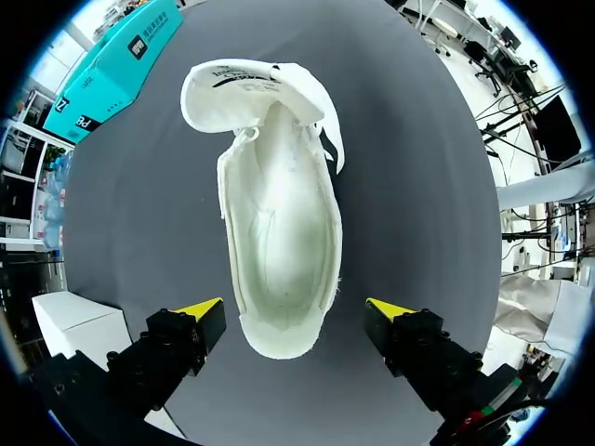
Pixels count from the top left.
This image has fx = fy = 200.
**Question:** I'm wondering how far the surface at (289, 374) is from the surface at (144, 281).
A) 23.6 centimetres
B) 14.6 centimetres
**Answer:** A

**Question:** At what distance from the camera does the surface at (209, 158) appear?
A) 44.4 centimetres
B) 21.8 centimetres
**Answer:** B

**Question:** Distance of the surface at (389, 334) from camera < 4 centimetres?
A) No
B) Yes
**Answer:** A

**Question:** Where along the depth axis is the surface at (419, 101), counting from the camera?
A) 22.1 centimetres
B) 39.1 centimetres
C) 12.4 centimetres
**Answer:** A

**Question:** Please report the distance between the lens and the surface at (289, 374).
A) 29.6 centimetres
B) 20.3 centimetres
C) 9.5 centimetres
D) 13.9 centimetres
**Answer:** B

